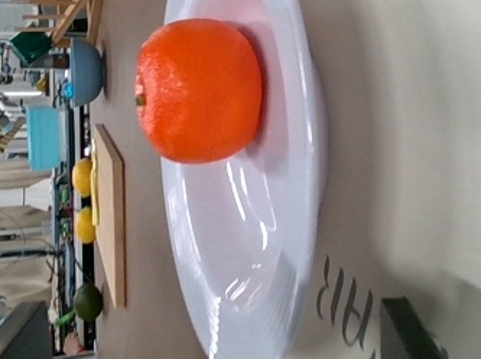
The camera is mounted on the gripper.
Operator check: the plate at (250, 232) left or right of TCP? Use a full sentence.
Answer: To reach the plate at (250, 232), the hand has to go right.
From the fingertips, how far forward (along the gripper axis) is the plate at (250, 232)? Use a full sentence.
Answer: The fingertips would draw level with the plate at (250, 232) after a forward move of 0.139 meters.
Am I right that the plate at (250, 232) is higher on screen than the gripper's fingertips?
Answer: Yes.
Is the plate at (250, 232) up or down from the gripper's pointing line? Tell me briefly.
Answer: Shift down.
